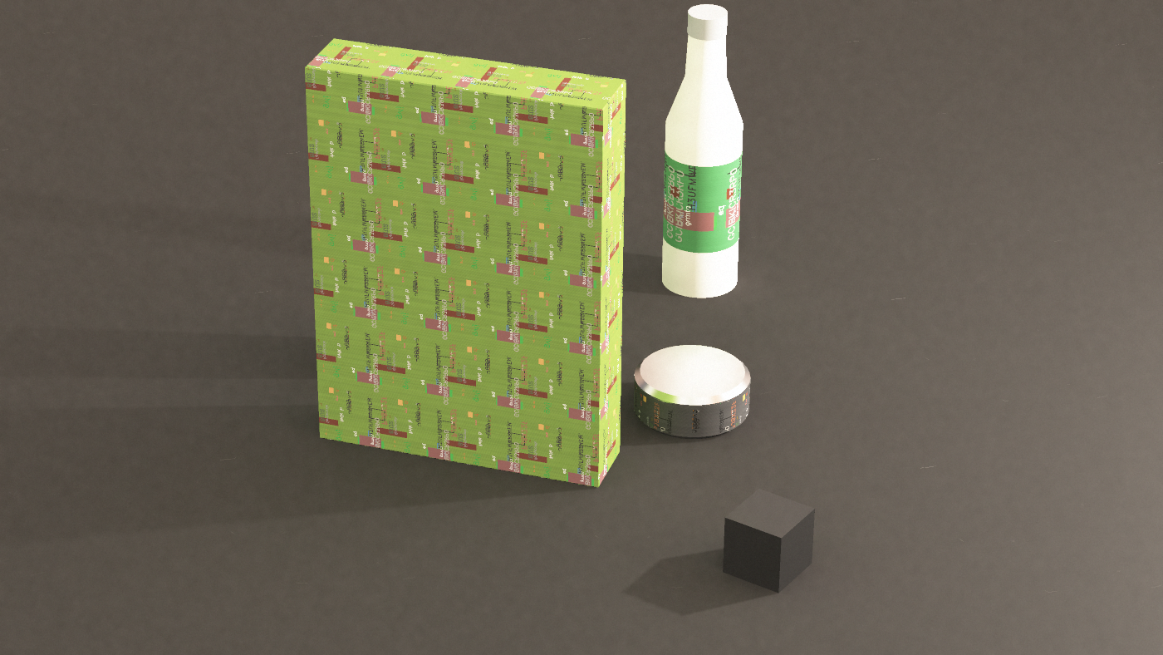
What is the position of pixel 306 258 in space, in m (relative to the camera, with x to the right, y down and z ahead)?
(-0.221, -0.056, 2.408)

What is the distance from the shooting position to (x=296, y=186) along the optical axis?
2.520 meters

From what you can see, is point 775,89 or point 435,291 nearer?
point 435,291

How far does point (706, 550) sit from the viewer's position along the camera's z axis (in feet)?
6.693

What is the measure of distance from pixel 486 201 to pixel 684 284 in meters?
0.361

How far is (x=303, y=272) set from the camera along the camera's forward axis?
7.831ft

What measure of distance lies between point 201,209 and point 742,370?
54.1 centimetres

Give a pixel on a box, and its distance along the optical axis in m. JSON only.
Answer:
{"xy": [468, 258], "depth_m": 2.052}

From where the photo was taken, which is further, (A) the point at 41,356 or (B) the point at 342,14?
(B) the point at 342,14

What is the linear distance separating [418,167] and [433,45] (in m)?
0.765

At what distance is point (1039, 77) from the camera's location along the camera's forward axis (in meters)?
2.726

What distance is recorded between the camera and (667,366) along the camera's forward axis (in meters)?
2.189

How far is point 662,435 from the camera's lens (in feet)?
7.124

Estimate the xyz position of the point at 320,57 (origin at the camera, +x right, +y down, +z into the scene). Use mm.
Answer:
(-178, -184, 2034)

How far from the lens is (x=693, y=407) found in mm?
2150

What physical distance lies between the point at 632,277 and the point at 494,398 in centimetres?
31.5

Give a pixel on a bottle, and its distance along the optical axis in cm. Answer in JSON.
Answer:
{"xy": [703, 167], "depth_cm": 229.9}

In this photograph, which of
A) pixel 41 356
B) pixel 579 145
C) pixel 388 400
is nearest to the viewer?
pixel 579 145

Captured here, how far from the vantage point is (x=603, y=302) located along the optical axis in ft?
6.700
